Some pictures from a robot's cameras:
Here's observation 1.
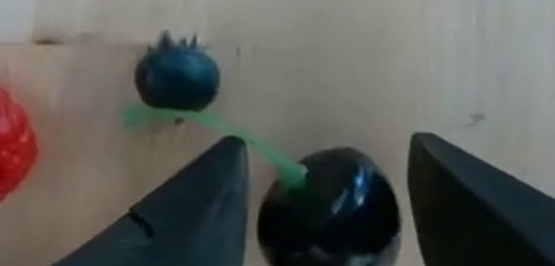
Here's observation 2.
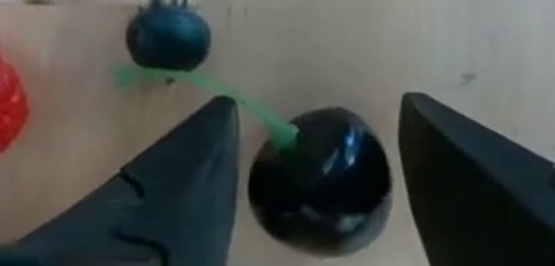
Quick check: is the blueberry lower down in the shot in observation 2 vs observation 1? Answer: no
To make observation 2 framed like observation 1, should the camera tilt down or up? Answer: up
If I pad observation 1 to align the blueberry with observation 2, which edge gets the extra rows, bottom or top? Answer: bottom
